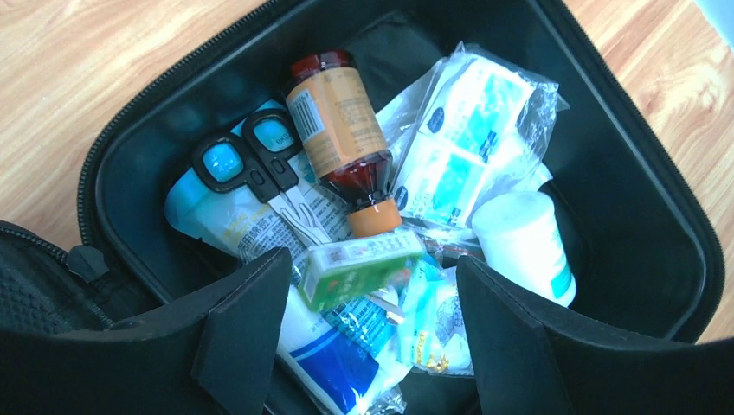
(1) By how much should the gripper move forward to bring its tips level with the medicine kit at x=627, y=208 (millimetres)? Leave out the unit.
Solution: 66
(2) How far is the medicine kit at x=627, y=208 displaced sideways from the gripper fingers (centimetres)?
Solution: 15.3 right
